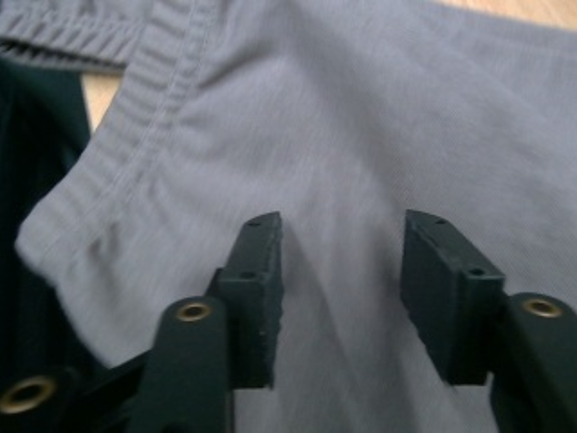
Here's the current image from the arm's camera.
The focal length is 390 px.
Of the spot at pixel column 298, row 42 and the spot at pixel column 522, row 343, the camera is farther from the spot at pixel column 298, row 42.
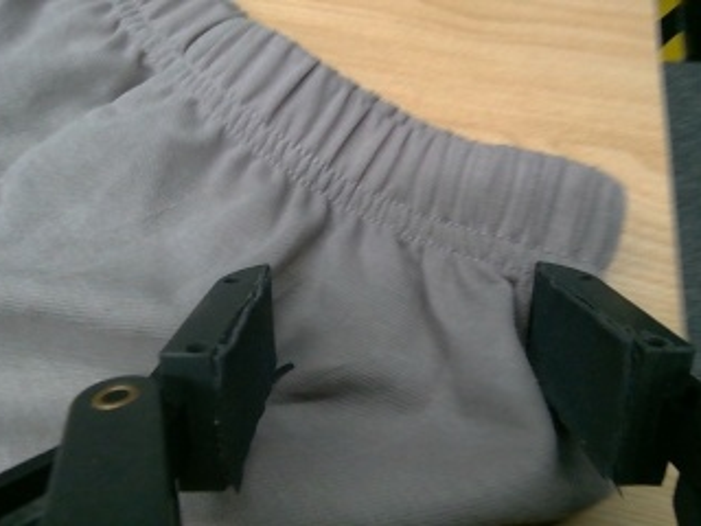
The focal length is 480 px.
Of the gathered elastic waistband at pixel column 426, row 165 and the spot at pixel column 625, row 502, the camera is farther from the gathered elastic waistband at pixel column 426, row 165.
